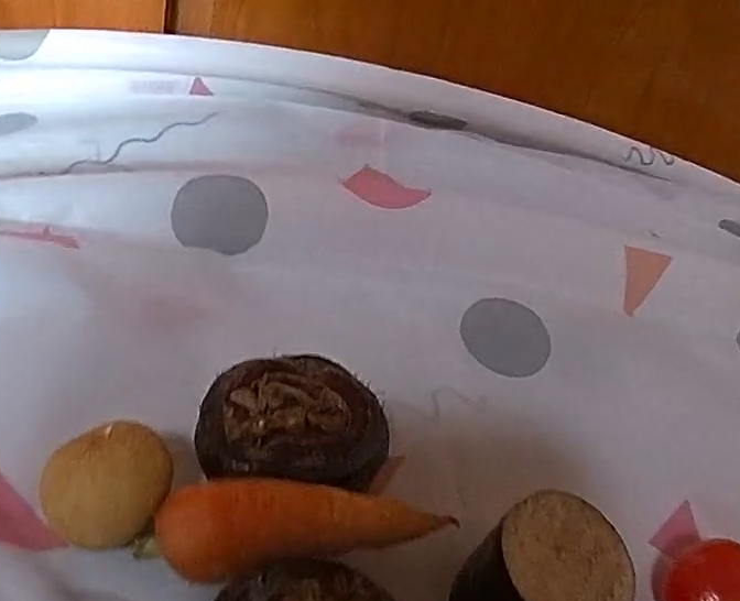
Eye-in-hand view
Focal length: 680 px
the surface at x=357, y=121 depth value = 311 millimetres
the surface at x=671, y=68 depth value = 366 millimetres
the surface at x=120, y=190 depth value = 211 millimetres
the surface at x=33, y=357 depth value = 156 millimetres
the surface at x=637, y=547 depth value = 169 millimetres
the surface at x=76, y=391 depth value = 152 millimetres
